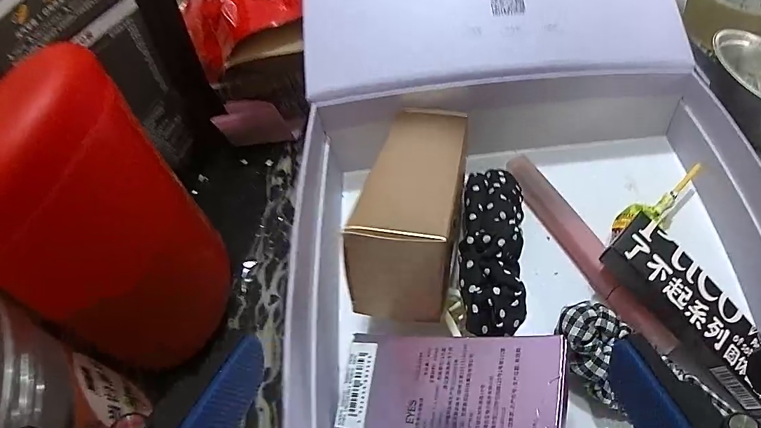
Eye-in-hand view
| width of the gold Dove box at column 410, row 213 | 0.037 m |
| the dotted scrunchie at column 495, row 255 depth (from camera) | 0.169 m |
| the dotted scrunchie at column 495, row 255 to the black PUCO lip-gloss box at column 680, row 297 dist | 0.082 m |
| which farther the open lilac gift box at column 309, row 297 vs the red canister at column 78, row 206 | The open lilac gift box |
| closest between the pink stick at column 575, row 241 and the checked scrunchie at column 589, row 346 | The checked scrunchie |
